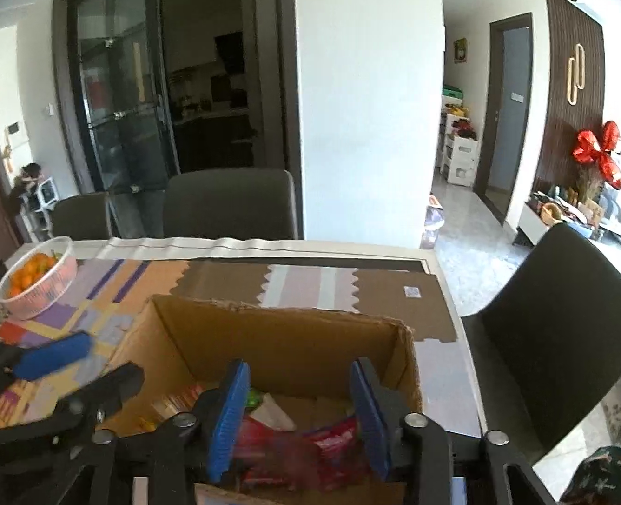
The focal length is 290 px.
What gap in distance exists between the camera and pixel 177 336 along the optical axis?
267mm

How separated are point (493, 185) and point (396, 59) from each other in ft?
8.848

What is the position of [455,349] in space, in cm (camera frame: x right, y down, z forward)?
(21.4, 13.5, 36.3)

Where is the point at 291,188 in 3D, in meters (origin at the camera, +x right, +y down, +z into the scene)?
(-0.045, -0.158, 0.691)

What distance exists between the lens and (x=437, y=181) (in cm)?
320.2

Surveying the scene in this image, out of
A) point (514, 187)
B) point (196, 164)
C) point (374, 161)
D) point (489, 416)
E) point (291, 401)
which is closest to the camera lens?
point (291, 401)

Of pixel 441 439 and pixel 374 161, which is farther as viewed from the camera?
pixel 374 161

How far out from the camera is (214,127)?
3.086 meters

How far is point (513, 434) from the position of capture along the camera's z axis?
420mm

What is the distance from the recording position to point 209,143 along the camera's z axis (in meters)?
3.183

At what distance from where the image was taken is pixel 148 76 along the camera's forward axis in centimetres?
117.1

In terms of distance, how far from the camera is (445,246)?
1.997 metres

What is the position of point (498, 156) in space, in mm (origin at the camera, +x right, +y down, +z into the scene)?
(2193, -1191, 2700)

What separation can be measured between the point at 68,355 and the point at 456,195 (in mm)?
3362

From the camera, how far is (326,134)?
118.7cm

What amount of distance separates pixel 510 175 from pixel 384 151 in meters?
2.414

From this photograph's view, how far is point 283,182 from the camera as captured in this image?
683 mm

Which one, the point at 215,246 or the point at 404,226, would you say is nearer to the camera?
the point at 215,246

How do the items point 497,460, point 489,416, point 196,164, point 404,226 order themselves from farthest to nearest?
1. point 196,164
2. point 404,226
3. point 489,416
4. point 497,460

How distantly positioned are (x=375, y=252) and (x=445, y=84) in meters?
4.332

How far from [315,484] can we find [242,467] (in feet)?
0.246

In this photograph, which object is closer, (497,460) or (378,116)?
(497,460)

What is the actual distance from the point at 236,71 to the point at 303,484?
3780 millimetres
